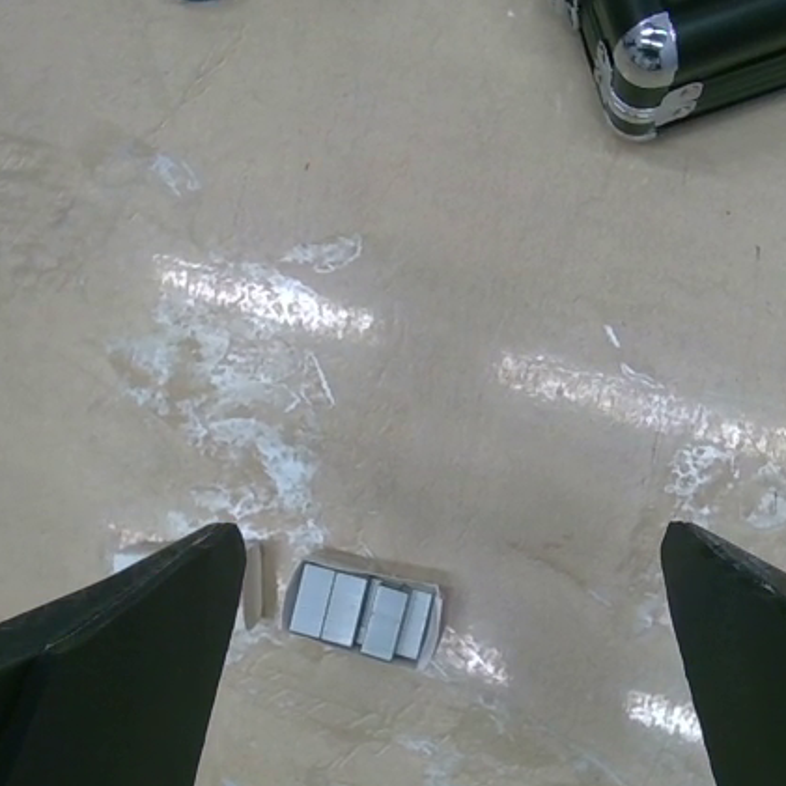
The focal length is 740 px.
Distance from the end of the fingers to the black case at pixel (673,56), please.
17.0 centimeters

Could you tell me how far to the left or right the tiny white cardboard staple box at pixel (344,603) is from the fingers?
left: 4.1 centimeters

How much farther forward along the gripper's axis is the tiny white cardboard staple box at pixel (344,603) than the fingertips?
5.2 centimeters

